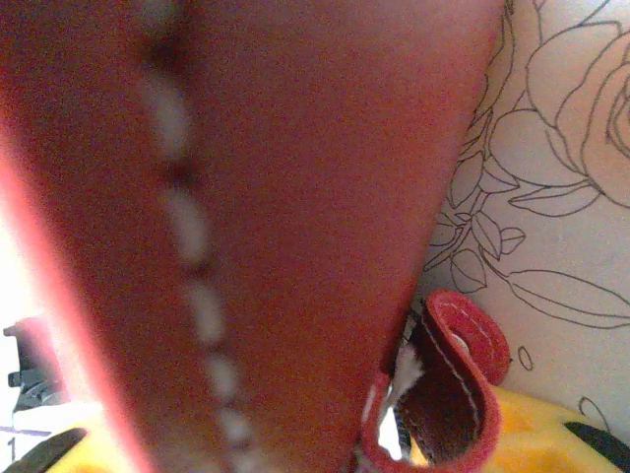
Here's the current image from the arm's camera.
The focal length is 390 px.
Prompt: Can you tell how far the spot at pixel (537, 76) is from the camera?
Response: It's 6.0 cm away.

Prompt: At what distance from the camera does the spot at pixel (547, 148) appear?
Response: It's about 6.1 cm away.

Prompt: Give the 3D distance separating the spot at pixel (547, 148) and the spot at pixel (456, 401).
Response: About 4.6 cm.

